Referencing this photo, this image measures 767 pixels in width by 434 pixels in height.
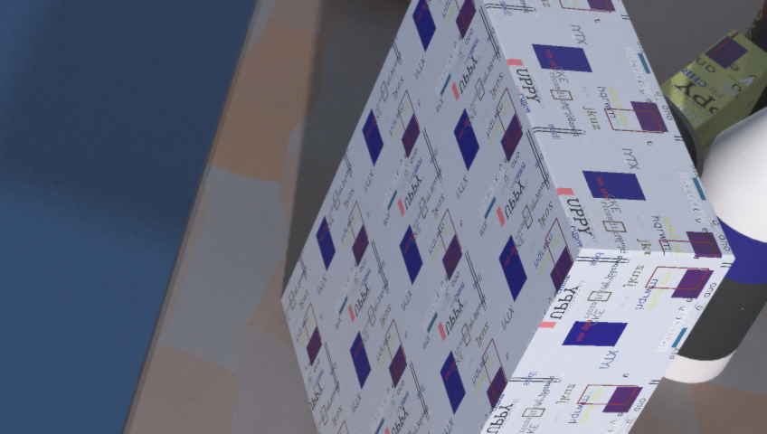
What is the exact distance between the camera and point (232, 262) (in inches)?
40.09

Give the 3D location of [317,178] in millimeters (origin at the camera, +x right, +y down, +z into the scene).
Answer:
(-29, -17, 1071)

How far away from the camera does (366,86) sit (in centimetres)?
112.5

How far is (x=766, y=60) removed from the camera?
44.22 inches

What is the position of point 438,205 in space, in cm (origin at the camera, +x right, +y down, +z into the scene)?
(1.9, -0.4, 86.9)

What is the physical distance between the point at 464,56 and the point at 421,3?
0.147 feet

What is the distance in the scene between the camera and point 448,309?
2.814ft

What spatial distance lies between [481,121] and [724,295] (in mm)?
219

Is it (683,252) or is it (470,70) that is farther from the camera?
(470,70)

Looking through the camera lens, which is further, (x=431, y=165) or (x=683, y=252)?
(x=431, y=165)

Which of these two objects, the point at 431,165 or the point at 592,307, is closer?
the point at 592,307

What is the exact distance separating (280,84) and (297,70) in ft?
0.048

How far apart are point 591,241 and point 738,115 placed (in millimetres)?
374

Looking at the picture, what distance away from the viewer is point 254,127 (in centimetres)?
108.1

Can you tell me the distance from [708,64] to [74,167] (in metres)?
0.963

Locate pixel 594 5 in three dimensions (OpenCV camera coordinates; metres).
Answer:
(0.074, -0.074, 0.860)

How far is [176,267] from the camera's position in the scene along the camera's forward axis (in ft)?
3.306

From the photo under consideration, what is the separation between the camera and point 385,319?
2.981ft

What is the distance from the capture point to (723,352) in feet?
3.434

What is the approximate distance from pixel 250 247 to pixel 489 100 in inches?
8.71

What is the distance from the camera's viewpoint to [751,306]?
1.026m
